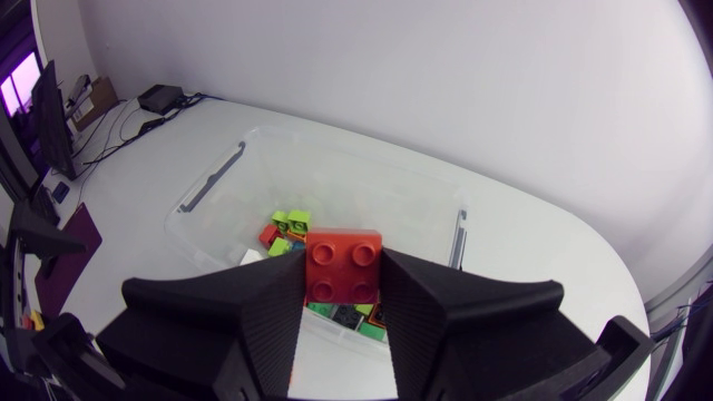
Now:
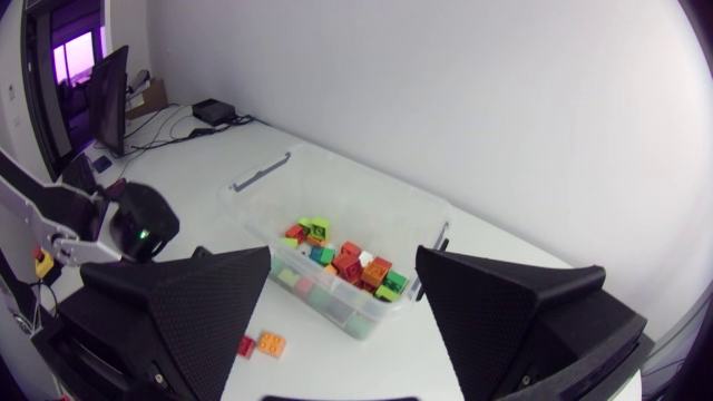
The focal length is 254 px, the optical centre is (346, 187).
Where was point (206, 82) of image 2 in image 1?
[149, 69]
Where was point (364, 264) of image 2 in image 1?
hidden
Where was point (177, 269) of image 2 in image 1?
on the gripper
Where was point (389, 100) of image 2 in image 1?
[355, 50]
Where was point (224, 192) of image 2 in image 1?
[172, 220]
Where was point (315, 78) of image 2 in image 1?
[264, 38]
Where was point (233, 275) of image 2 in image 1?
on the gripper
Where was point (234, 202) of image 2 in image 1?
[189, 224]
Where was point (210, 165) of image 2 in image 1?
[164, 163]
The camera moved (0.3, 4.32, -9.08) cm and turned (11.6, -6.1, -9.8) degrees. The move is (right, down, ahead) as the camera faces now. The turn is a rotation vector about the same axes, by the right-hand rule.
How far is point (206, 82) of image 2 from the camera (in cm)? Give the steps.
Match in image 1: (149, 69)
Lens distortion: too large to triangulate
Estimated depth ≈ 112.6 cm
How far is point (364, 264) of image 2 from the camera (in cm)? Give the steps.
Match in image 1: hidden, so can't triangulate
Estimated depth ≈ 41.3 cm
